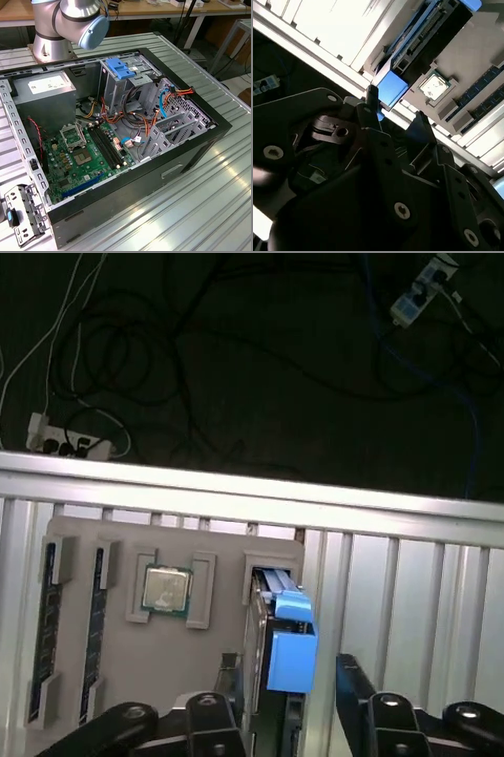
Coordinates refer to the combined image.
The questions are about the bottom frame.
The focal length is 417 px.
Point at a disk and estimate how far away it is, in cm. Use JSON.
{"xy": [288, 645], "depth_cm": 18.6}
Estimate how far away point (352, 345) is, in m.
1.178
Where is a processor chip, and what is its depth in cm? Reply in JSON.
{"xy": [165, 590], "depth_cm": 32.2}
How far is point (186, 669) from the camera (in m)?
0.334
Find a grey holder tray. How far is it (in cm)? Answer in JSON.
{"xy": [123, 548], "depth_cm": 32.9}
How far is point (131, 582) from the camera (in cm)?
32.4
